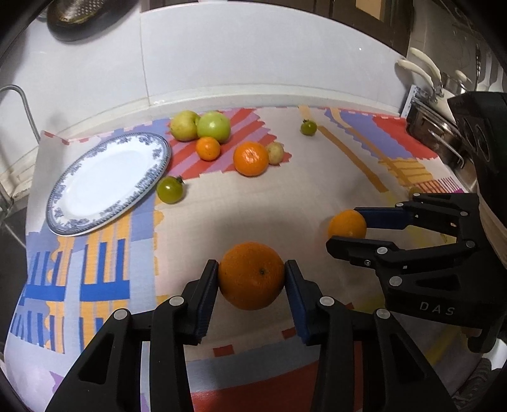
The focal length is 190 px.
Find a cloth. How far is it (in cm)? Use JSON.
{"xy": [250, 362], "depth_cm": 10.6}
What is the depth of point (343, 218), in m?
0.14
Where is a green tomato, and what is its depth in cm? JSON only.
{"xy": [170, 188], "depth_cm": 18.2}
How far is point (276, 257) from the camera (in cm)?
11.0
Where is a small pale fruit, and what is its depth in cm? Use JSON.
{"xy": [275, 149], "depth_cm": 22.8}
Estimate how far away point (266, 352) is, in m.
0.11
